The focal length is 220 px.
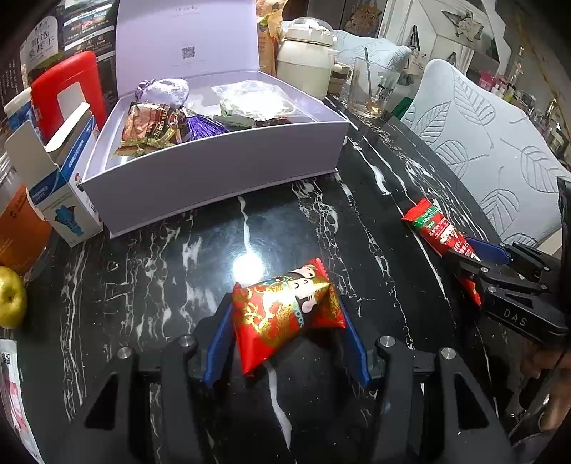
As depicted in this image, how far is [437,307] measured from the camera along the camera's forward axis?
0.140 metres

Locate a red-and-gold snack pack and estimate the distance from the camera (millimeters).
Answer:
[285, 314], 88 millimeters

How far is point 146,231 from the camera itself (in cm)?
14.7

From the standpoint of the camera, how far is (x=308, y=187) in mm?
196

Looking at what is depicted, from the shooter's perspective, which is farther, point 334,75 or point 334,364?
point 334,75

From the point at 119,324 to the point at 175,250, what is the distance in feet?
0.222

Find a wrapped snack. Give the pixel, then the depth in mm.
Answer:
(150, 129), 166 mm

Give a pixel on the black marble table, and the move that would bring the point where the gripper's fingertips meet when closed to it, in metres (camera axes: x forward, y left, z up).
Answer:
(160, 285), offset (-0.004, 0.081, 0.006)

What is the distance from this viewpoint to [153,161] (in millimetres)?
117

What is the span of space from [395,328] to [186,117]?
278 mm

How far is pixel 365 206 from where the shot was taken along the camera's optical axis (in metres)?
0.193

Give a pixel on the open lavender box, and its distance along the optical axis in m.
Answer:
(213, 171), 0.149 m

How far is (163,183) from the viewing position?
5.25 inches

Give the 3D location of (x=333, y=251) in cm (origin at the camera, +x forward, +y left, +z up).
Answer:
(15.9, -3.6, -0.8)

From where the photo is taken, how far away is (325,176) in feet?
0.688

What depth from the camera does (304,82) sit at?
0.292 meters

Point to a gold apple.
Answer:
[11,303]

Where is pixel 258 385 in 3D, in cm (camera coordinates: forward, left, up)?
(10.1, 1.4, -7.9)

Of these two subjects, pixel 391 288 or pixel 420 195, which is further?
pixel 420 195

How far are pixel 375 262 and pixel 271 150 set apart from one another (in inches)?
4.62

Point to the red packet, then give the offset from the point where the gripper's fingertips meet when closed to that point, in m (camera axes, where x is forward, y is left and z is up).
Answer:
[437,228], offset (0.041, -0.146, 0.047)

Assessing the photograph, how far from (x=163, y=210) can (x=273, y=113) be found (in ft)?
0.478

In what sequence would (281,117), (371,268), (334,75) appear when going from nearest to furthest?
(371,268)
(281,117)
(334,75)
